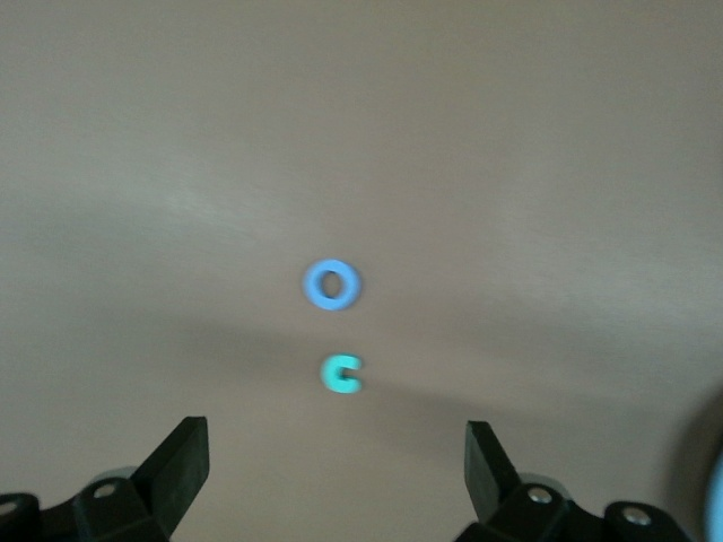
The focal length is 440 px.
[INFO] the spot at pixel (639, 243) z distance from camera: 0.280m
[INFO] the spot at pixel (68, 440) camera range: 0.296m
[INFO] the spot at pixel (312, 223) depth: 0.287m
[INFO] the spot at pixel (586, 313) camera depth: 0.282m
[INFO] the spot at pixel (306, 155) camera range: 0.286m
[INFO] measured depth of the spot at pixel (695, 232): 0.279m
